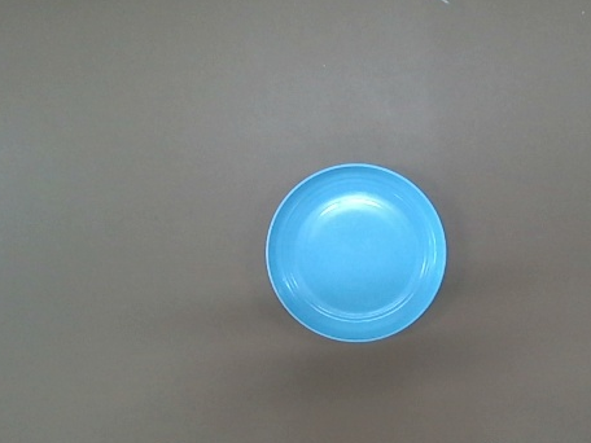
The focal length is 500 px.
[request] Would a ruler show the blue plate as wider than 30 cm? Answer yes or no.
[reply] No
